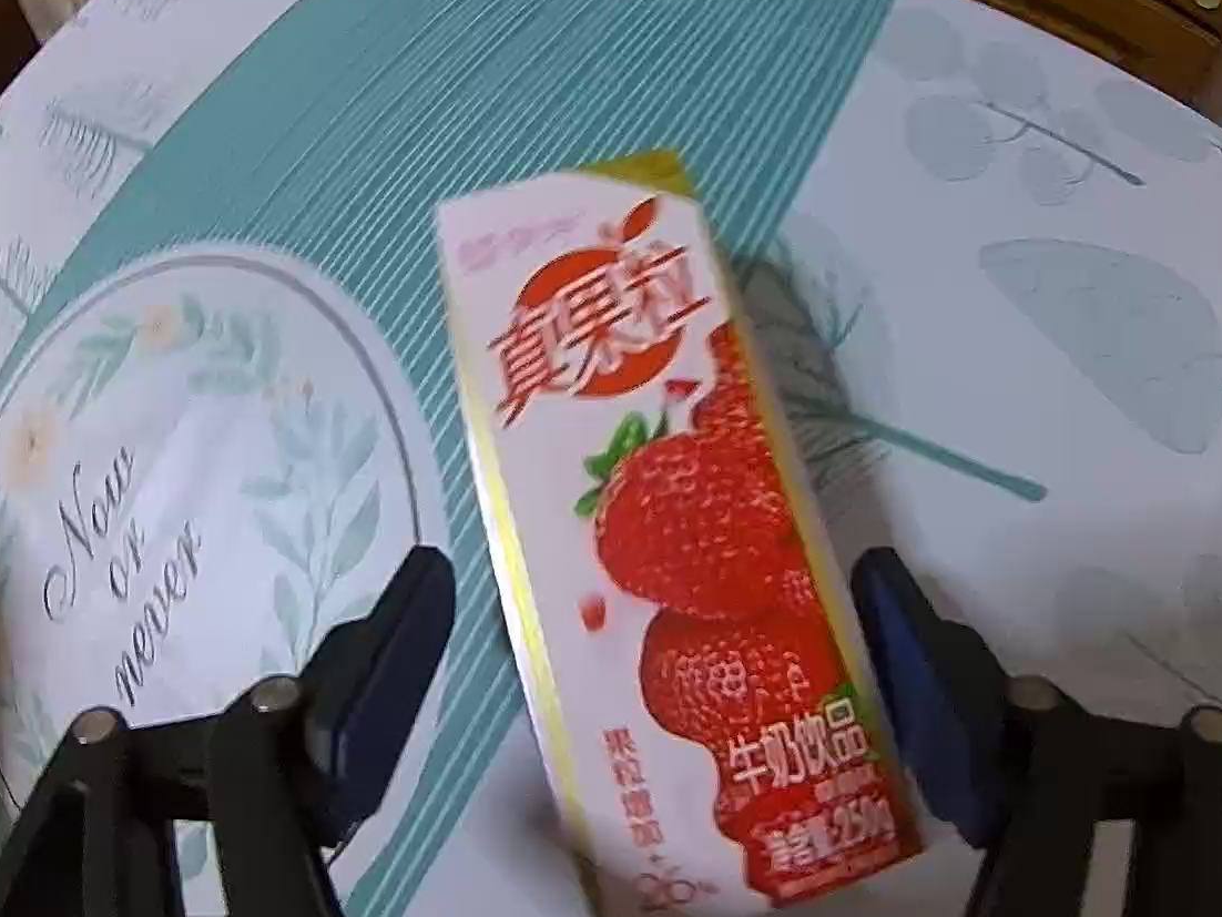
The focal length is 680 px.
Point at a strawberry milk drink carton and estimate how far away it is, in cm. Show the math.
Position in the image: (662, 523)
Endpoints: (500, 588), (808, 498)
Span in the image = sqrt((808 - 500)^2 + (588 - 498)^2) = 321 px
Physical span: about 4.8 cm
Distance = focal length * physical span / span in the image = 680 * 4.8 / 321 = 10.2 cm
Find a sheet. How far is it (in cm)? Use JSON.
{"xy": [1039, 324], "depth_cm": 15.6}
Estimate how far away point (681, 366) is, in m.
0.112
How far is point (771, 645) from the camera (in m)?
0.090
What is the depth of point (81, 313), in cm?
17.2
